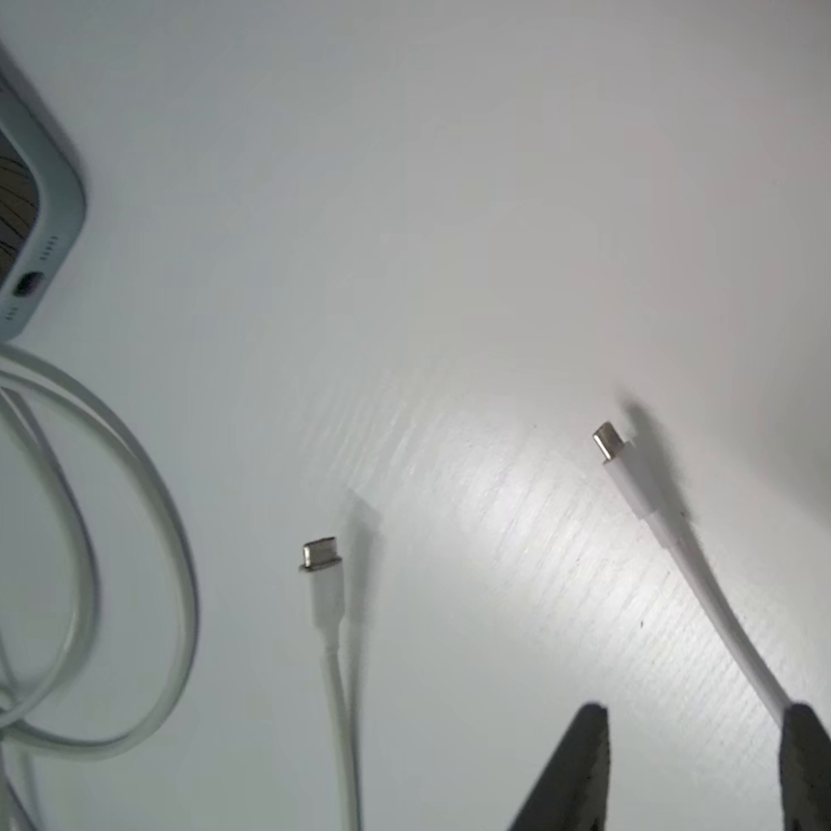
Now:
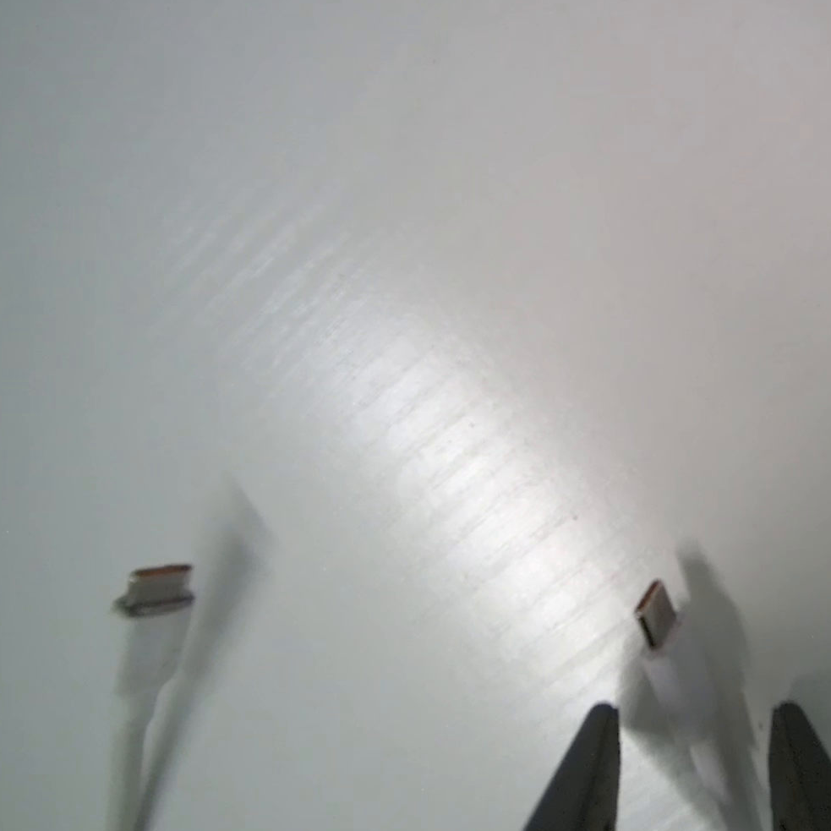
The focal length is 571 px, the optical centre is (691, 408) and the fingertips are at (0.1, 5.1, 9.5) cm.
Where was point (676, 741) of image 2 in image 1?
[635, 515]
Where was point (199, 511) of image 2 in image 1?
[333, 513]
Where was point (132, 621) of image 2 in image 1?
[310, 574]
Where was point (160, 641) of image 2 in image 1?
[329, 588]
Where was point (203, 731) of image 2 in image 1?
[372, 658]
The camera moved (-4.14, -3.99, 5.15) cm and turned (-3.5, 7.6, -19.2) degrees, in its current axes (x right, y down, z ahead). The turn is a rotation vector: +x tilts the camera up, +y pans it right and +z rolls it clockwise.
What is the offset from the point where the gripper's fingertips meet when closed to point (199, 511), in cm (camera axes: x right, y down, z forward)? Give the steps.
In image 1: (333, 513)
Lens distortion: small
Corrected for the turn = (333, 513) rotated by (3.5, -7.6, 19.2) degrees = (209, 338)
Disparity in y = 338 - 511 = -173 px
Pixels from centre = 338 - 408 = -70 px
Depth = (focal length × move down - pixels from centre × move ahead) / disparity = (571 × (-3.99) - (-70) × 5.15) / (-173) = (-2278.29 - (-360.5)) / (-173) = -1917.79 / (-173) = 11.1 cm
Right of the camera = (x - centre x) × depth / focal length = (199 - 691) × 11.1 / 571 = -9.6 cm
Down from the camera = (y - centre y) × depth / focal length = (511 - 408) × 11.1 / 571 = 2.0 cm
From the fingertips = (right, down, depth) - fingertips = (-9.6, 2.0, 11.1) - (0.1, 5.1, 9.5) = (-9.7, -3.1, 1.6) cm
Between the fingers? no
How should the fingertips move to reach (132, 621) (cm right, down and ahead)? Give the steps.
In image 1: (310, 574)
Lens distortion: small
Corrected for the turn = (310, 574) rotated by (3.5, -7.6, 19.2) degrees = (162, 393)
Disparity in y = 393 - 621 = -228 px
Pixels from centre = 393 - 408 = -15 px
Depth = (focal length × move down - pixels from centre × move ahead) / disparity = (571 × (-3.99) - (-15) × 5.15) / (-228) = (-2278.29 - (-77.25)) / (-228) = -2201.04 / (-228) = 9.7 cm
Right of the camera ≈ -9.5 cm
Down from the camera ≈ 3.4 cm
From the fingertips = (right, down, depth) - fingertips = (-9.5, 3.4, 9.7) - (0.1, 5.1, 9.5) = (-9.6, -1.7, 0.2) cm
Between the fingers? no
